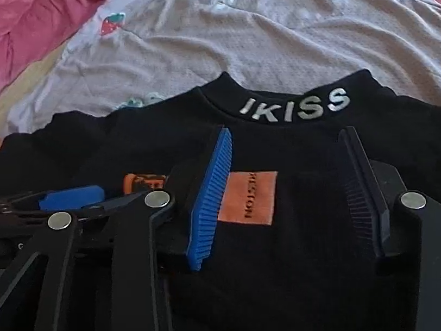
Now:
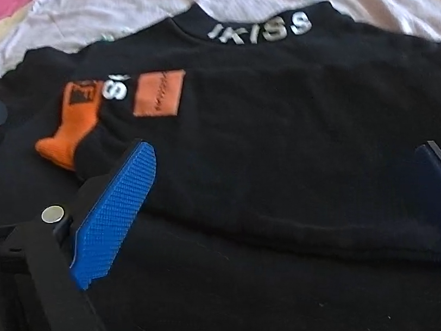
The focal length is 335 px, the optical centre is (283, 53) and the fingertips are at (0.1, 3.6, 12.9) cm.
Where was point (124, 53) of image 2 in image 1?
[155, 125]
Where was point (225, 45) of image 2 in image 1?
[258, 123]
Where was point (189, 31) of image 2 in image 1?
[219, 106]
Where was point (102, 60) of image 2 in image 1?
[132, 131]
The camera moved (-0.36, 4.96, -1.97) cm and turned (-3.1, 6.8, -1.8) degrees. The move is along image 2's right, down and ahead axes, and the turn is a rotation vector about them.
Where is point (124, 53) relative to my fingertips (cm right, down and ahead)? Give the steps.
Same point in image 1: (155, 125)
Lens distortion: too large to triangulate
Depth ≈ 30.9 cm
Right of the camera ≈ -16.0 cm
Down from the camera ≈ 0.0 cm
From the fingertips = (right, down, depth) − fingertips = (-16.0, 0.0, 30.9) − (0.1, 3.6, 12.9) = (-16.1, -3.6, 18.0) cm
Would closing now pinch that exact spot? no
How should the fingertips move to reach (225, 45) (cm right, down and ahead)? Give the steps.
Same point in image 1: (258, 123)
Lens distortion: small
With the camera's turn undone = (258, 123) rotated by (3.1, -6.8, 1.8) degrees = (216, 104)
Parallax in y = 104 − 45 = 59 px
Pixels from centre = 104 − 53 = 51 px
Depth = (focal length × move down − pixels from centre × move ahead) ÷ parallax = (335 × 4.96 − 51 × (-1.97)) ÷ 59 = (1661.6 − (-100.47)) ÷ 59 = 1762.07 ÷ 59 = 29.9 cm
Right of the camera = (x − centre x) × depth ÷ focal length = (225 − 283) × 29.9 ÷ 335 = -5.2 cm
Down from the camera = (y − centre y) × depth ÷ focal length = (45 − 53) × 29.9 ÷ 335 = -0.7 cm
From the fingertips = (right, down, depth) − fingertips = (-5.2, -0.7, 29.9) − (0.1, 3.6, 12.9) = (-5.3, -4.3, 17.0) cm
Would closing now pinch that exact spot? no
